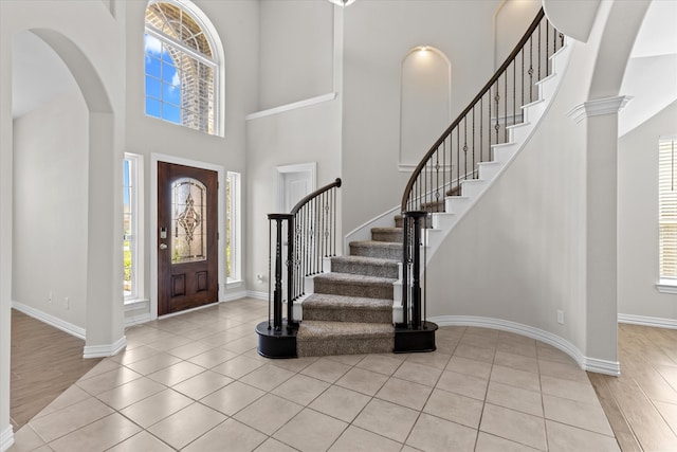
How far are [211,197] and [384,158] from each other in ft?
8.88

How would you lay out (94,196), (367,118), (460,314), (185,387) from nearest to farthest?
1. (185,387)
2. (94,196)
3. (460,314)
4. (367,118)

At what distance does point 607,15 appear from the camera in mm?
2383

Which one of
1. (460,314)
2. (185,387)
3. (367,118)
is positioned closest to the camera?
(185,387)

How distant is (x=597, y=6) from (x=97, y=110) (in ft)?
14.0

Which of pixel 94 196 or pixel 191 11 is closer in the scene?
pixel 94 196

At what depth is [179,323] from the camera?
4188mm

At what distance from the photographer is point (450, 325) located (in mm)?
3932

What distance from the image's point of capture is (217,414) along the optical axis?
2170mm

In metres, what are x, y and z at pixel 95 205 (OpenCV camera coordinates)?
(-2.28, -0.19, 3.11)

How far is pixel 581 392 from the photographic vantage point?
2434mm

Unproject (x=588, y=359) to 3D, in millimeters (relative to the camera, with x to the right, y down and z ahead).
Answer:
(2109, 1124, 2791)

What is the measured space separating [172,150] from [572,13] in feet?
15.1

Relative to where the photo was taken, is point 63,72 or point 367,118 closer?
point 63,72

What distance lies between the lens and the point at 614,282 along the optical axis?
272cm

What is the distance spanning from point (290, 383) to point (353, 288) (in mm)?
1360

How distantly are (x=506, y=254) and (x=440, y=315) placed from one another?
1027 mm

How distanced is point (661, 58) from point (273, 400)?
4.34 metres

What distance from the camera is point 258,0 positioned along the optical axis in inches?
233

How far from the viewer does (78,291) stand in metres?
3.74

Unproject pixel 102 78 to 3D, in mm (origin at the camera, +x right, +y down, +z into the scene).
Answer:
(-2114, -1315, 2961)

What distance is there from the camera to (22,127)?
187 inches
